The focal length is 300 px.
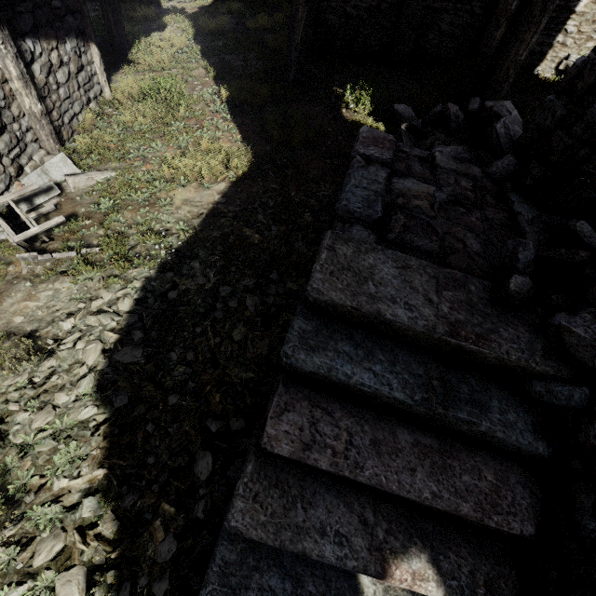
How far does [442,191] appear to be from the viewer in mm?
3916

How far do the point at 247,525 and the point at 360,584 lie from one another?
3.59 ft

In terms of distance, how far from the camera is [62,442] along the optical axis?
9.13ft

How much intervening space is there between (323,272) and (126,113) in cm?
611

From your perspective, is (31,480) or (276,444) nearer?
(276,444)

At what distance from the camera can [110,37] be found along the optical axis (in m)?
7.42

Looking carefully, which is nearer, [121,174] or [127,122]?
[121,174]

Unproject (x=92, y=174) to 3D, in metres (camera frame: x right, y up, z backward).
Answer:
(-3.33, 2.00, -4.83)

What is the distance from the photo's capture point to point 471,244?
3.33 m

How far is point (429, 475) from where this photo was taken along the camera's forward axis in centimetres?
238

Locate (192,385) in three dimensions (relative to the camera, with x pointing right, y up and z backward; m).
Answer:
(-1.13, -0.93, -3.17)

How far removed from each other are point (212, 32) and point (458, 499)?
39.7ft

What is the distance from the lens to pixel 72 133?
5.52 metres

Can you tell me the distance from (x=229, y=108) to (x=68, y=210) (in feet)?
12.9

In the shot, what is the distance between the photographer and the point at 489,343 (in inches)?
96.6

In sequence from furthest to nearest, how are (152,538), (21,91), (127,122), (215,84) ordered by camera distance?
(215,84), (127,122), (21,91), (152,538)

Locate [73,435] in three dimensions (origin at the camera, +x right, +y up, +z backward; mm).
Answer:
(-2146, -1311, -2844)

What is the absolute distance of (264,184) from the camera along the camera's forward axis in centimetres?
515

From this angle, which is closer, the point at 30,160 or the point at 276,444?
the point at 276,444

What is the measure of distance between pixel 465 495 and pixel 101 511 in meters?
2.99

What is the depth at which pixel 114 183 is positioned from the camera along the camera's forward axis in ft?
16.0

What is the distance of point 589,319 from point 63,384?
4916 mm

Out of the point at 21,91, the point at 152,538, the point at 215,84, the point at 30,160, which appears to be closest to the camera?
the point at 152,538
